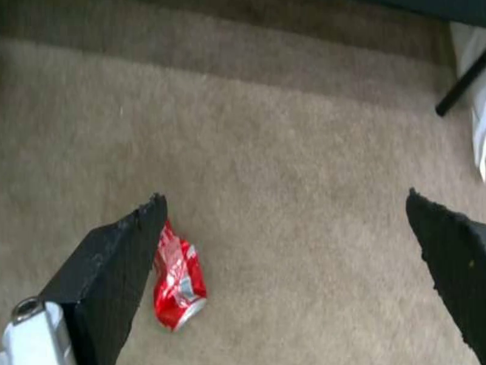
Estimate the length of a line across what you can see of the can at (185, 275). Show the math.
Physical span: about 6.4 cm
Edge pixels: (157, 275), (203, 275)
Apparent span = 203 - 157 = 46 px
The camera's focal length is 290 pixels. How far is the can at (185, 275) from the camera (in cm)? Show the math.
Distance = focal length * physical span / apparent span = 290 * 6.4 / 46 = 40.3 cm
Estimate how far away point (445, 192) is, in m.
0.599
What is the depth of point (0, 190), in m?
0.434
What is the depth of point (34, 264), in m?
0.413
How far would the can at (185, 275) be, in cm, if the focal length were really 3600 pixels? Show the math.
Distance = focal length * physical span / apparent span = 3600 * 6.4 / 46 = 500.9 cm
